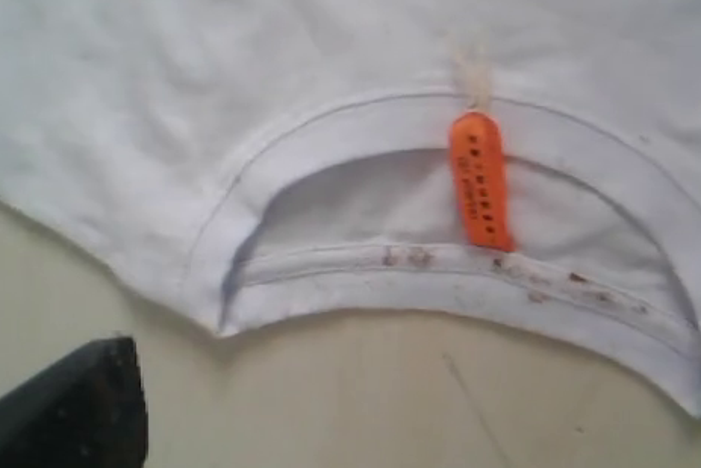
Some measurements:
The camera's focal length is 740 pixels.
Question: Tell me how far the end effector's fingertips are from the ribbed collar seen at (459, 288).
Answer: 146 mm

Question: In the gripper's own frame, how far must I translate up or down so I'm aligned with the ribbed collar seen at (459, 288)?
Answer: down: 55 mm

